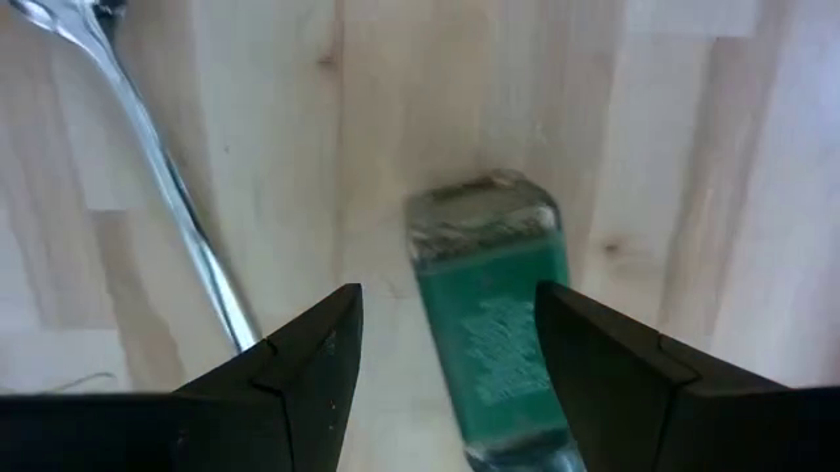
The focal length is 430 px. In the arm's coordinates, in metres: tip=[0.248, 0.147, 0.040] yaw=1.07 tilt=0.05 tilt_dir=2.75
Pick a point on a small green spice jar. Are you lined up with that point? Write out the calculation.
Small green spice jar: pixel (498, 315)
Going straight down, the gripper lands at: (456, 288)
Gap right in the image ≈ 0.012 m
Gap up in the image ≈ -0.009 m
Image right, in the arm's axes = (cos(yaw), sin(yaw)) = (cos(1.07), sin(1.07)) = (0.480, 0.877)
Image up, in the arm's axes = (-sin(yaw), cos(yaw)) = (-0.877, 0.480)
Move = gap right × image right + gap up × image up = 0.012 × (0.480, 0.877) + (-0.009) × (-0.877, 0.480) = (0.014, 0.006) m
Target = tip + move = (0.248, 0.147) + (0.014, 0.006) = (0.262, 0.153) m
Distance to move = √(0.014² + 0.006²) = 0.015 m
Lined up (within 0.02 m)? 0.015 < 0.02, so yes
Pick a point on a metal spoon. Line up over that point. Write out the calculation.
Metal spoon: pixel (185, 224)
Going straight down, the gripper lands at: (456, 288)
Gap right in the image ≈ -0.095 m
Gap up in the image ≈ 0.006 m
Image right, in the arm's axes = (cos(yaw), sin(yaw)) = (cos(1.07), sin(1.07)) = (0.480, 0.877)
Image up, in the arm's axes = (-sin(yaw), cos(yaw)) = (-0.877, 0.480)
Move = gap right × image right + gap up × image up = -0.095 × (0.480, 0.877) + 0.006 × (-0.877, 0.480) = (-0.051, -0.080) m
Target = tip + move = (0.248, 0.147) + (-0.051, -0.080) = (0.197, 0.067) m
Distance to move = √((-0.051)² + (-0.080)²) = 0.095 m
Lined up to begin with (within 0.02 m)? 0.095 ≥ 0.02, so no
